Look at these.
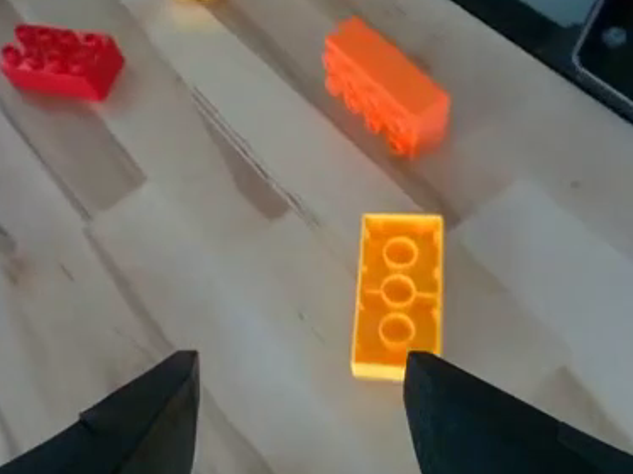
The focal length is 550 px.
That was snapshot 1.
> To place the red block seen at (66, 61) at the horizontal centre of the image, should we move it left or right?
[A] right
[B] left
A
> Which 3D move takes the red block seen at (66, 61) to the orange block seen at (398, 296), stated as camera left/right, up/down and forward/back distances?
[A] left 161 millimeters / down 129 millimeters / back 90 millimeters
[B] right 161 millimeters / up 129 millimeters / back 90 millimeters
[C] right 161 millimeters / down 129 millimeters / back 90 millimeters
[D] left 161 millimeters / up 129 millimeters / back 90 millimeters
C
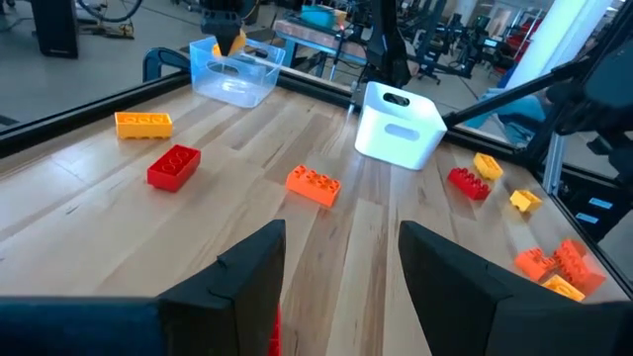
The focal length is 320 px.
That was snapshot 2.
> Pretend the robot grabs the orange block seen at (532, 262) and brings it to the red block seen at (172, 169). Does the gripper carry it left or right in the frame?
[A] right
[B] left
B
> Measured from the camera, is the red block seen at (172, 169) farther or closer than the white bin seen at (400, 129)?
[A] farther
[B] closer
B
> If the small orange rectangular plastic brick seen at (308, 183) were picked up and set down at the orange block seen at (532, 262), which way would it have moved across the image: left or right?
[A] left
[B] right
B
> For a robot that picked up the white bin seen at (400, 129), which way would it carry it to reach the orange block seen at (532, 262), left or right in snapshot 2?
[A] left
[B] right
B
